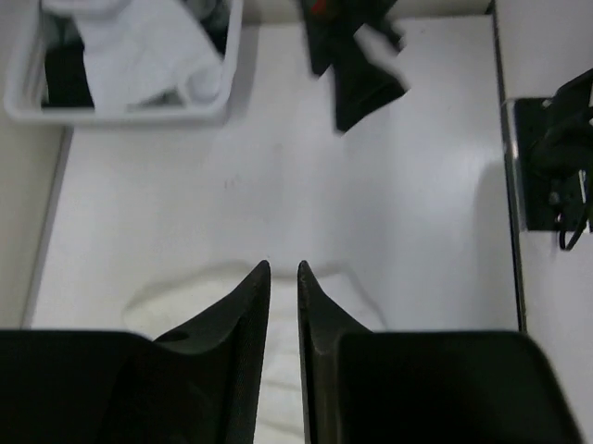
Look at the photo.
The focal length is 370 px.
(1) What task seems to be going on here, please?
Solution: Possibly handling or sorting cloth
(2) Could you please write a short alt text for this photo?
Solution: A blurry wrist-camera view of a pale table with light-coloured cloth on it and a white bin at the upper left.
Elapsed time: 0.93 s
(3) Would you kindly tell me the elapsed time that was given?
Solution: The elapsed time given was 0.93 s.
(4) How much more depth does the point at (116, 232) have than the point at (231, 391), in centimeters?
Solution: 52.4 centimeters
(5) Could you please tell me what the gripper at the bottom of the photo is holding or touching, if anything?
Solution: The black gripper doesn't appear to be holding anything, though pale cloth is visible behind its fingers.
